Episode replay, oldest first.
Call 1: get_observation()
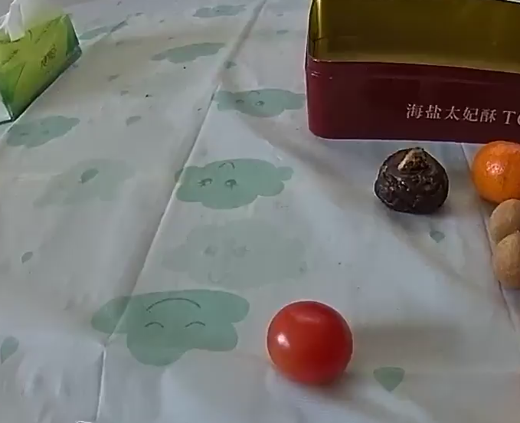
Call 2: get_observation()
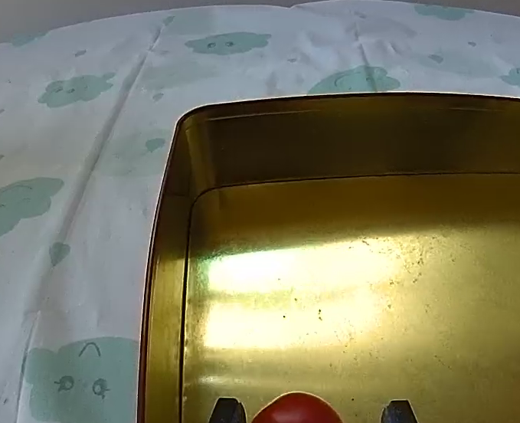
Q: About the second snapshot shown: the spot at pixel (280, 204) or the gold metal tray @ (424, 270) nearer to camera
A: the gold metal tray @ (424, 270)
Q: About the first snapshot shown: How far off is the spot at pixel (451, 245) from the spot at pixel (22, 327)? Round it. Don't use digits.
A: twenty-one centimetres
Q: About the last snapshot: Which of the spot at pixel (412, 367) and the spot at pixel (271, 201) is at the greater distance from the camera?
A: the spot at pixel (271, 201)
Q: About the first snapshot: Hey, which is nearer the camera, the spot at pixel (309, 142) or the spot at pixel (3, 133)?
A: the spot at pixel (309, 142)
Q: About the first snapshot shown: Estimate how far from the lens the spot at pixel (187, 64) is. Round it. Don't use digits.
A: forty centimetres
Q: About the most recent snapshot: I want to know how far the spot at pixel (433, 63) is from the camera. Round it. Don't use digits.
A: thirty-three centimetres
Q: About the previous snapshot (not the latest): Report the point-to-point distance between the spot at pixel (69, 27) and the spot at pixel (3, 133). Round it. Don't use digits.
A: fifteen centimetres
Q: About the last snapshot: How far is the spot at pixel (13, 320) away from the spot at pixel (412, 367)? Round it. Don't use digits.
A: seventeen centimetres
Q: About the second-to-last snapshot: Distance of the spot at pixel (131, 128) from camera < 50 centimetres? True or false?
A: true
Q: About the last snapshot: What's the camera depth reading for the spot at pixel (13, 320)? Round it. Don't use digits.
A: nineteen centimetres
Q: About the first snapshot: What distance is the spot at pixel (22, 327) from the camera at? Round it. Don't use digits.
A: twenty-one centimetres
